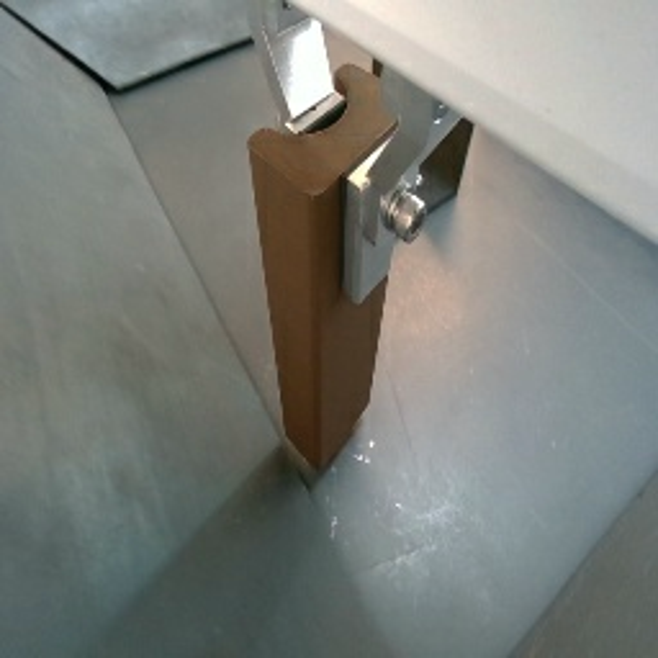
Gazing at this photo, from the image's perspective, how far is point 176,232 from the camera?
33.6cm

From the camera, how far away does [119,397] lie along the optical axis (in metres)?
0.183

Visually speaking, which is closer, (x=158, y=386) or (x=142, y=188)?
(x=158, y=386)

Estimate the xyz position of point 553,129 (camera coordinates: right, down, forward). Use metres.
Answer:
(0.038, -0.024, 0.065)

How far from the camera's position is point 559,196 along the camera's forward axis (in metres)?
0.355

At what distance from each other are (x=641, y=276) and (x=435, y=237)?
6.31 inches

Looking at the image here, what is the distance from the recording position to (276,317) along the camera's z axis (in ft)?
0.556

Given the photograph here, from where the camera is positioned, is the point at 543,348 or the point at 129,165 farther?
the point at 129,165

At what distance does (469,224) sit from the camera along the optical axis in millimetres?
339

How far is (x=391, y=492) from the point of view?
0.237 m

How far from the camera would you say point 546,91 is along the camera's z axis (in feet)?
0.210

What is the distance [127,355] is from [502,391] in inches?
9.04

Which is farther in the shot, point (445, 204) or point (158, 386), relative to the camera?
point (445, 204)

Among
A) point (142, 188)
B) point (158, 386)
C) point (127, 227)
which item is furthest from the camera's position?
point (142, 188)

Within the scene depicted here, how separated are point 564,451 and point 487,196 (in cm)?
18.1

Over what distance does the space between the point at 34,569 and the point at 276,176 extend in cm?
11.9

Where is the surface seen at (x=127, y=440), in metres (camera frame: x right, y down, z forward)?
(-0.084, 0.036, 0.172)

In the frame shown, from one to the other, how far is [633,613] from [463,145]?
0.836 feet

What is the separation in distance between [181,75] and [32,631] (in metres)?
0.443

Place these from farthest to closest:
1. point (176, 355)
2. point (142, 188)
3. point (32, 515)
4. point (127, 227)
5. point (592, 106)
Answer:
point (142, 188) → point (127, 227) → point (176, 355) → point (32, 515) → point (592, 106)

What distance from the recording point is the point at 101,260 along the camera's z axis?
0.777ft

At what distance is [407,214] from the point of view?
119 mm

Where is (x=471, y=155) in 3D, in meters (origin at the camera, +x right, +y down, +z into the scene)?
(0.144, -0.125, 0.383)
